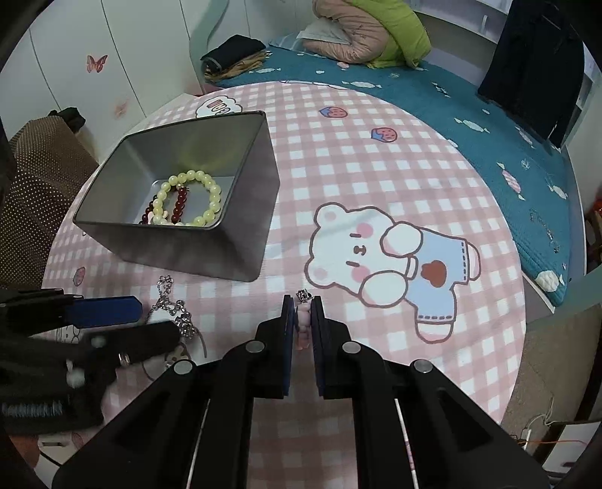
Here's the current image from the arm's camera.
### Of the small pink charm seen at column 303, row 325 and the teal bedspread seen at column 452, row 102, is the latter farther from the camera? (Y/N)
Y

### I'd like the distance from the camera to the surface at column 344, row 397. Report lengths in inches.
~2.6 in

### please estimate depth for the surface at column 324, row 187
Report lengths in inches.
~7.3 in

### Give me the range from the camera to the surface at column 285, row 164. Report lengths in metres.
~0.202 m

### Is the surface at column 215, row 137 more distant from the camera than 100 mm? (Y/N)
Y

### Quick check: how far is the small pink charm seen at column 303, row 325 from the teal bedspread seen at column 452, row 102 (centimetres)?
~117.6 cm

